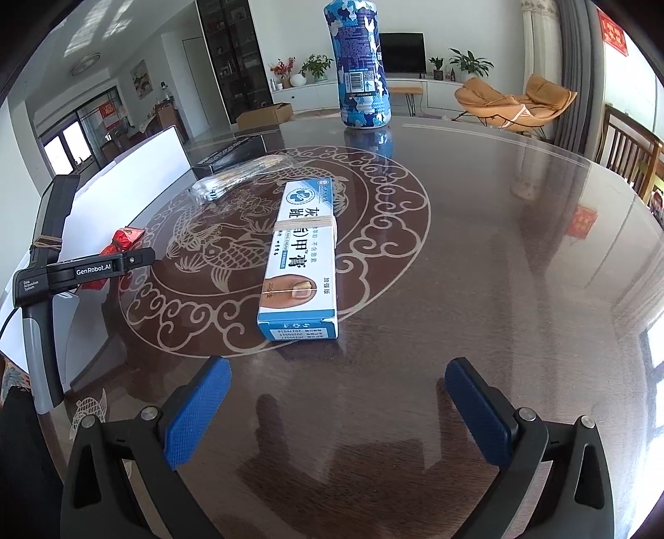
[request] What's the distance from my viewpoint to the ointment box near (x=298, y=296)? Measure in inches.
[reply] Close to 5.2 in.
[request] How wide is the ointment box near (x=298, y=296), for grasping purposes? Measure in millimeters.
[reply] About 40 mm across.
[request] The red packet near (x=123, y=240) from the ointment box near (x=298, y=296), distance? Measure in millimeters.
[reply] About 297 mm apart.
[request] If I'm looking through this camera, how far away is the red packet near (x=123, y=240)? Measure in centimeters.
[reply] It's 25.0 cm away.
